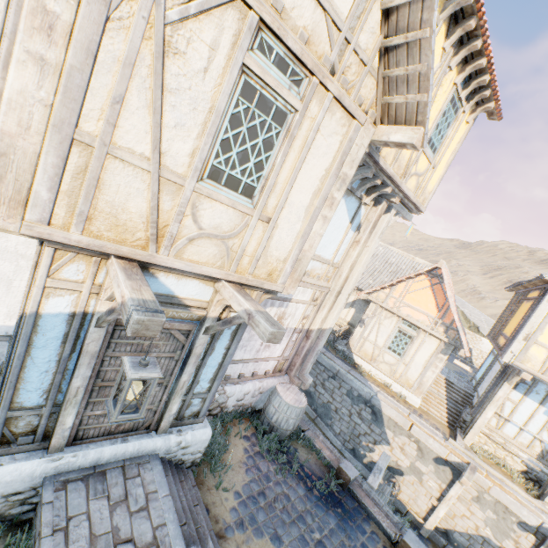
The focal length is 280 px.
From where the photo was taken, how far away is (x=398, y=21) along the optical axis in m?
3.85

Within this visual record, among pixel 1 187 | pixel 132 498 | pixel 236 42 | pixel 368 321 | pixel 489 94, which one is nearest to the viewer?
pixel 1 187

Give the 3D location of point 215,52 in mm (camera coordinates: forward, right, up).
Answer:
(2877, -587, 2244)

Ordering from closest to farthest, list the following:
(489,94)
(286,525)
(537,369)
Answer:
1. (286,525)
2. (489,94)
3. (537,369)

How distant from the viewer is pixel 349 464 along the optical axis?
6952mm

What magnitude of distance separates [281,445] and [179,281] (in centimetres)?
553

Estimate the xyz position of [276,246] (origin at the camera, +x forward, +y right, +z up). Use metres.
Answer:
(4.39, 0.04, 0.42)

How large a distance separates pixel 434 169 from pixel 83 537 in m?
9.67

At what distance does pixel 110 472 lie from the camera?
4.12 metres

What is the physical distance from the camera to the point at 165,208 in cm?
323

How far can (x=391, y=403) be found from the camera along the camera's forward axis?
1186 cm

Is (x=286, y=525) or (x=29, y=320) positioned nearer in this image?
(x=29, y=320)

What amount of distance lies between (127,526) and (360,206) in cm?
730

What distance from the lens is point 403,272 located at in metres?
17.1

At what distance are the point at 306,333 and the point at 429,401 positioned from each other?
366 inches

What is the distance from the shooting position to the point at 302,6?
335cm

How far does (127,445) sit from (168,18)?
546 centimetres

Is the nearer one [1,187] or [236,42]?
[1,187]

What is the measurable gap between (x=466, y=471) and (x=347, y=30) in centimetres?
1277

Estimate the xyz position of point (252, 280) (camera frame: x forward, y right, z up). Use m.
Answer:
(4.33, -0.34, -0.10)

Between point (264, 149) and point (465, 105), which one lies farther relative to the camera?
point (465, 105)

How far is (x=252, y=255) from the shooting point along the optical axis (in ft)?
13.8

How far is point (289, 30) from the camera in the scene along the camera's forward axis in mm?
3336
